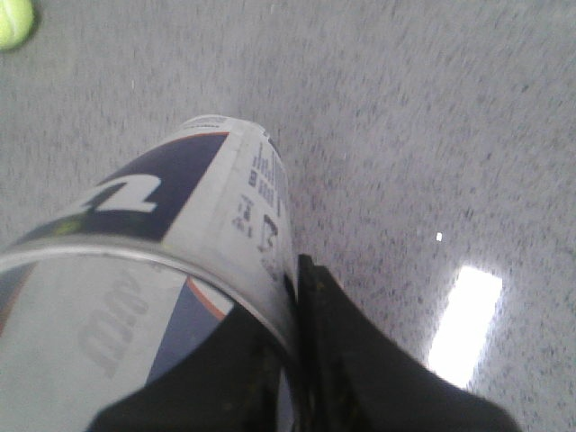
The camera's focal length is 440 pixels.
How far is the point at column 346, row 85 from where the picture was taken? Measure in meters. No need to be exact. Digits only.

0.34

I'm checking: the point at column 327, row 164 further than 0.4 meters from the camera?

no

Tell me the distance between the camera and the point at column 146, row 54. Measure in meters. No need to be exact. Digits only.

0.39

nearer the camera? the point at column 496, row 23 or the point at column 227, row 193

point at column 227, row 193

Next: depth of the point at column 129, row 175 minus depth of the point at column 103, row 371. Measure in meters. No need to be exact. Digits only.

-0.03

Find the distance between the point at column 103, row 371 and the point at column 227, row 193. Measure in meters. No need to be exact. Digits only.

0.08

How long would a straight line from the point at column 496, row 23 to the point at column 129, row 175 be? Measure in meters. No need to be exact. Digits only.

0.31

